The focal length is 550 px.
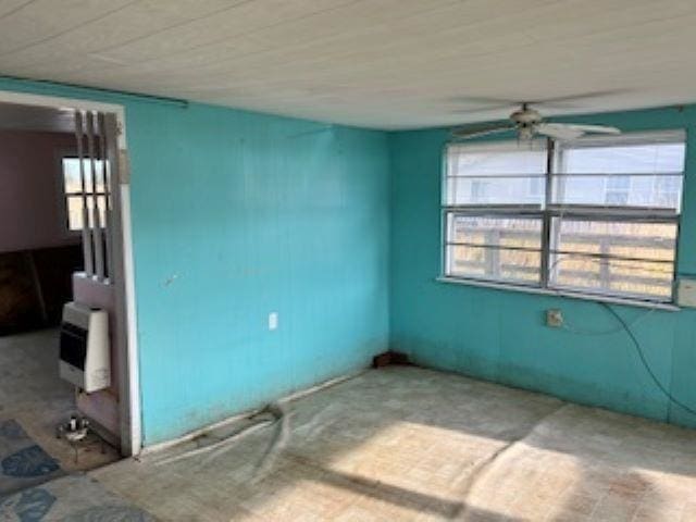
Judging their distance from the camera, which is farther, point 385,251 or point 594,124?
point 385,251

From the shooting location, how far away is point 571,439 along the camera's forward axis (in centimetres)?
353

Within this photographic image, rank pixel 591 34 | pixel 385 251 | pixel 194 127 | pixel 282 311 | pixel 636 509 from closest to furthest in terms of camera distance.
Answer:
pixel 591 34, pixel 636 509, pixel 194 127, pixel 282 311, pixel 385 251

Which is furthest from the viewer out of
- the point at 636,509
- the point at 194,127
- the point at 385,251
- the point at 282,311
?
the point at 385,251

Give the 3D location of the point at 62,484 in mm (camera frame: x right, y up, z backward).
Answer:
(-1541, -1207, -2959)

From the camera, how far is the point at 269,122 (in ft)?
12.9

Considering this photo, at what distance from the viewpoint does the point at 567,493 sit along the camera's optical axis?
9.46ft

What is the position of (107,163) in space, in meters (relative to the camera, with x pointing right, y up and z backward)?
(-1.40, 0.57, -3.18)

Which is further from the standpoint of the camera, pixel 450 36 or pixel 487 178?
pixel 487 178

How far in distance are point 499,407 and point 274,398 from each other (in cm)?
169

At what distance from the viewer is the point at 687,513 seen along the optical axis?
269 cm

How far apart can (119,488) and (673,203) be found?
12.7 feet

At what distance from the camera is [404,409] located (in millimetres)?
4047

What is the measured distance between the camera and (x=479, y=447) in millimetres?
3412

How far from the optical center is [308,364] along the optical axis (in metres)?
4.46

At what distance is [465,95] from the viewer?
10.4 feet

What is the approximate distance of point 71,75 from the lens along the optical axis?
2.62 m

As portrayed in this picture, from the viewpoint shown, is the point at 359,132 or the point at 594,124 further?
the point at 359,132

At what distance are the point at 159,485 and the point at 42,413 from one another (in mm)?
1570

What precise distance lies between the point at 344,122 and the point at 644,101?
83.3 inches

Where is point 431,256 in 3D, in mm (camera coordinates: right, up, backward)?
(750, 44, -4941)

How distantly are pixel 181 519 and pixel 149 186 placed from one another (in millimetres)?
1835

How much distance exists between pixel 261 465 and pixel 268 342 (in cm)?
111
